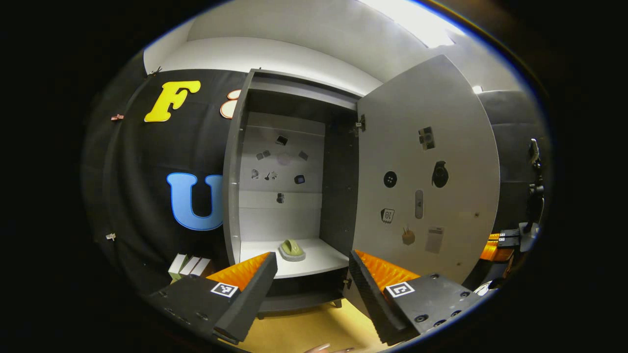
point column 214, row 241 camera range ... 60.4 centimetres
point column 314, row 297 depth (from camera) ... 39.9 centimetres
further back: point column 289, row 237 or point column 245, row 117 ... point column 289, row 237
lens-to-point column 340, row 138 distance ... 57.8 centimetres
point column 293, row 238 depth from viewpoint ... 66.0 centimetres
